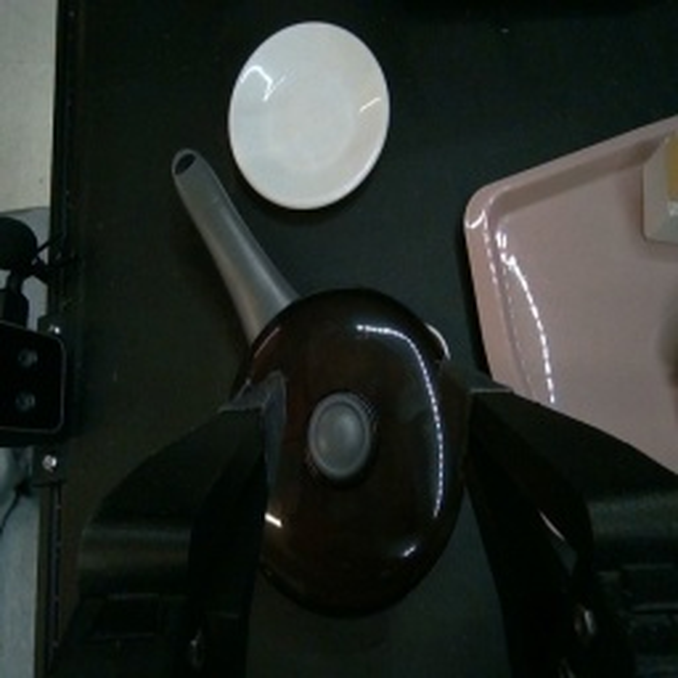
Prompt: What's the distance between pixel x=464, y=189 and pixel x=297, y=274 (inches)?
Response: 5.3 in

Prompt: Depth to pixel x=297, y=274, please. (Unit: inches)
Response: 12.3 in

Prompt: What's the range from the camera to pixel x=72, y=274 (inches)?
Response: 12.9 in

